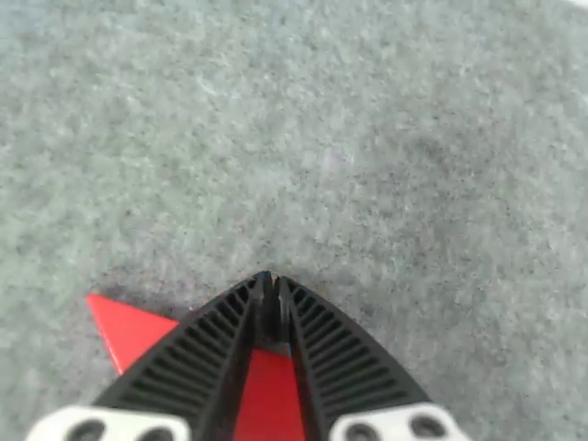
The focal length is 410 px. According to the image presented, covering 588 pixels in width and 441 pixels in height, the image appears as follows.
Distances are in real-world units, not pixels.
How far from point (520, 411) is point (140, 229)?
0.438 ft

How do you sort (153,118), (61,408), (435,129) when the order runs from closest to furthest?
(61,408)
(153,118)
(435,129)

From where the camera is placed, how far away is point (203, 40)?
0.143m

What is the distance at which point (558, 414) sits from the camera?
13.7cm

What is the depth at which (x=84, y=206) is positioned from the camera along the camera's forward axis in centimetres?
12.2

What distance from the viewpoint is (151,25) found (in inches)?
5.54

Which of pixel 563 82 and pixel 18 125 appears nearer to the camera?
pixel 18 125

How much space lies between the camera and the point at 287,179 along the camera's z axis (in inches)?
5.42

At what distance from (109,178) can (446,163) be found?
0.114m

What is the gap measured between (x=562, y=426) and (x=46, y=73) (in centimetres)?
20.1

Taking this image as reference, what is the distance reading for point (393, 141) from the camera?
0.149 m

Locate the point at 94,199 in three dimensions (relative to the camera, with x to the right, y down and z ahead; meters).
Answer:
(-0.062, -0.006, 0.123)

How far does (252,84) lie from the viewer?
5.64 inches

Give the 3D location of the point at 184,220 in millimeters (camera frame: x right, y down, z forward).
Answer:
(-36, 0, 127)

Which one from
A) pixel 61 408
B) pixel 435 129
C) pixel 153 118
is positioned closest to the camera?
pixel 61 408

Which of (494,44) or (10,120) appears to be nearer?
(10,120)

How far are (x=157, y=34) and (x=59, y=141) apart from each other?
4.8 centimetres

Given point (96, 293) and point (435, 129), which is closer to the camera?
point (96, 293)

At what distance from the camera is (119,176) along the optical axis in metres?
0.126

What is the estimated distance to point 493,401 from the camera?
0.134 meters

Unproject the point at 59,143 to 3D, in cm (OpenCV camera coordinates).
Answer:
(-7.3, -2.3, 12.5)

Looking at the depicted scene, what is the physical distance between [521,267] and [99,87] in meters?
0.154

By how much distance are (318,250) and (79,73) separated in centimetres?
9.4
